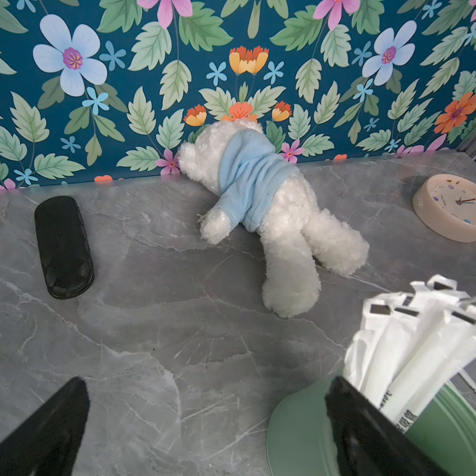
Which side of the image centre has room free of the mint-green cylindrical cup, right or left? Left.
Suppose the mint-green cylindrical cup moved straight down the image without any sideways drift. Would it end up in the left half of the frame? No.
